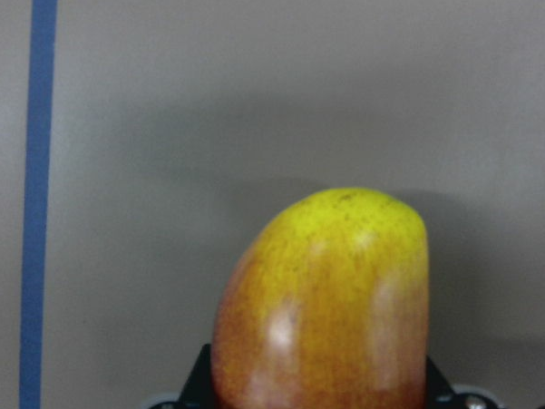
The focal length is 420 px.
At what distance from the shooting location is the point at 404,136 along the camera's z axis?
14.4 cm

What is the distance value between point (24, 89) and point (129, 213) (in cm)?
6.1

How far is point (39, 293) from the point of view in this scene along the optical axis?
16.7 cm

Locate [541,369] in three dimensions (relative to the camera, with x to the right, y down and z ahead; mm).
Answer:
(95, 58, 147)

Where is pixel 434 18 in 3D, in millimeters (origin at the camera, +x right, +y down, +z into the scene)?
(53, -61, 139)

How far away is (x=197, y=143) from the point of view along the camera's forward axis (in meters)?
0.15

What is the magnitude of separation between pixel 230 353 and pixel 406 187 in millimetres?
81

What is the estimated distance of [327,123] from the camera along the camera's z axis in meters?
0.15

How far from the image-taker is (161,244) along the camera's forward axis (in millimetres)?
159

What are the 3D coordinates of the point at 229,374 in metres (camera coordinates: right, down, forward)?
(-0.011, 0.046, 0.112)

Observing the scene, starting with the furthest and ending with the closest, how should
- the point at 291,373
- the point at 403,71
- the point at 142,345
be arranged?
the point at 142,345 → the point at 403,71 → the point at 291,373

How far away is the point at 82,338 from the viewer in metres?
0.17

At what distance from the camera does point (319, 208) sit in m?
0.11

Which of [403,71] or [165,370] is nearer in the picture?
[403,71]

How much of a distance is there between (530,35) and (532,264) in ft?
0.25

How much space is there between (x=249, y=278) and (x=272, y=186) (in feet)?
0.15

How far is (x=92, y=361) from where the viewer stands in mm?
168

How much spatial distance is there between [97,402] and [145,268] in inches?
2.40

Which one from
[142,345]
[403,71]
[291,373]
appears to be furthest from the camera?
[142,345]

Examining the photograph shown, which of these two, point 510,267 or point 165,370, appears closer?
point 510,267

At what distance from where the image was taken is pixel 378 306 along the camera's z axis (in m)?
0.10

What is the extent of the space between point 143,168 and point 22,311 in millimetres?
79

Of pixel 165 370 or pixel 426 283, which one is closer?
pixel 426 283
